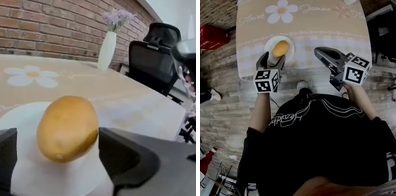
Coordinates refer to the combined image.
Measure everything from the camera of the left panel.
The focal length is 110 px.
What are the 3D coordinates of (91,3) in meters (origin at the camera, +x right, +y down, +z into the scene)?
(-0.005, -0.687, 0.650)

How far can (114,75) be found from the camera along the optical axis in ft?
1.947

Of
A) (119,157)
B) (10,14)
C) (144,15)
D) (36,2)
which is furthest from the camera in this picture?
(144,15)

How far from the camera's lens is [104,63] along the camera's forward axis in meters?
0.607

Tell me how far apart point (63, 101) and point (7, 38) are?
0.649m

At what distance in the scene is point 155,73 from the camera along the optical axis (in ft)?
3.058

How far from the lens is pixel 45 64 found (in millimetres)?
417

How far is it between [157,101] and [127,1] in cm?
102.0

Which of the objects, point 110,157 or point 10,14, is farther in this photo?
point 10,14

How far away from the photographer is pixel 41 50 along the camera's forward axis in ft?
1.979

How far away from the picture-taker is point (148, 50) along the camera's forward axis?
34.53 inches

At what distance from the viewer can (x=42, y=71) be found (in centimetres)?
33.7

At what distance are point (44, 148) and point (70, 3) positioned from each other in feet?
2.681

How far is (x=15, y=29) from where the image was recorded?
1.383 feet

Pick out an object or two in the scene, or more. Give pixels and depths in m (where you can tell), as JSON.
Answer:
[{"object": "plate", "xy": [26, 180]}, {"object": "food", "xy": [68, 128], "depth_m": 0.083}]

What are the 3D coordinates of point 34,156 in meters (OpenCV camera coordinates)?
(-0.068, 0.072, 0.112)

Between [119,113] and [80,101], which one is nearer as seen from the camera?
[80,101]

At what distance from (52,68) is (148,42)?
0.821m
